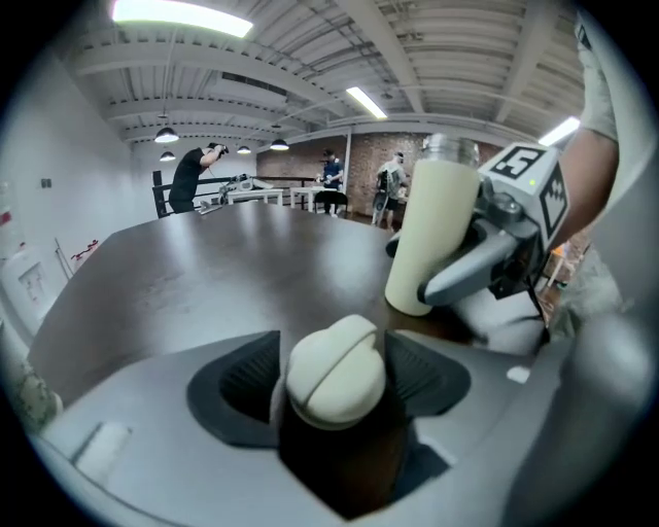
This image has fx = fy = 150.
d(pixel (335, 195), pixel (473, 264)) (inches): 79.4
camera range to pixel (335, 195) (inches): 75.7
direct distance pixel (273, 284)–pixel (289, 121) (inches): 213.8
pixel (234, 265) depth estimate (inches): 8.8
